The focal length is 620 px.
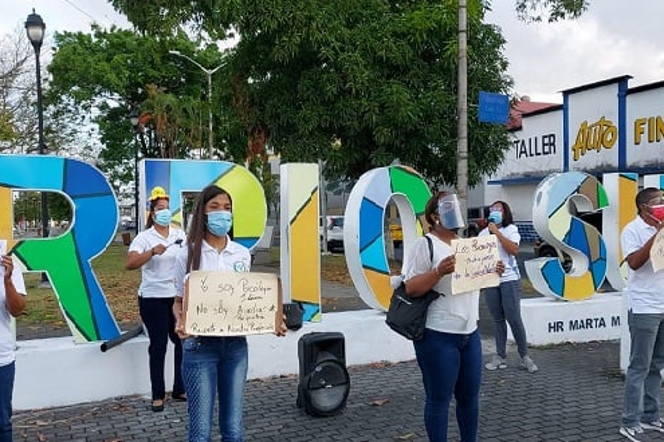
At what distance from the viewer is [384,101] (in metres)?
13.2

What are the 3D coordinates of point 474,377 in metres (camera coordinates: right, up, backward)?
(0.93, -1.02, -4.07)

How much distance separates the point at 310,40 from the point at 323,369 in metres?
8.69

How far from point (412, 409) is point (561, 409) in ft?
4.41

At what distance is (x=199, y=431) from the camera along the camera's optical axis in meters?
3.35

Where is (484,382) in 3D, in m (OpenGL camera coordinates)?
(1.59, -1.68, -6.50)

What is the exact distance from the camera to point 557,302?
27.8 ft

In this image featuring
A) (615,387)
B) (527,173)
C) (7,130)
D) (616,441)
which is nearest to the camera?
(616,441)

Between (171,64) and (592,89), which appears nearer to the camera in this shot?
(592,89)

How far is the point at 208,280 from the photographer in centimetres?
340

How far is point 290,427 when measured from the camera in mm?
5170

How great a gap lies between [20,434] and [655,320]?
16.8ft

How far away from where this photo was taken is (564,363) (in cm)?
737

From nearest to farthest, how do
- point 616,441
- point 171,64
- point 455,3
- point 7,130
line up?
point 616,441
point 455,3
point 7,130
point 171,64

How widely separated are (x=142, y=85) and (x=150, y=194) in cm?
2822

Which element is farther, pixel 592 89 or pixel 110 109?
pixel 110 109

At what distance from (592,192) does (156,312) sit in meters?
6.06

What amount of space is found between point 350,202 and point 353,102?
677 centimetres

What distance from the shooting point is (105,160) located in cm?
3388

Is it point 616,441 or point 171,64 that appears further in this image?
point 171,64

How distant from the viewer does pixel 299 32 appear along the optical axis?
41.0ft

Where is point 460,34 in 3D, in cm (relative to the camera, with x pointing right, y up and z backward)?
(246, 359, -1210)

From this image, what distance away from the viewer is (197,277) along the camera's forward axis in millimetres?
3365
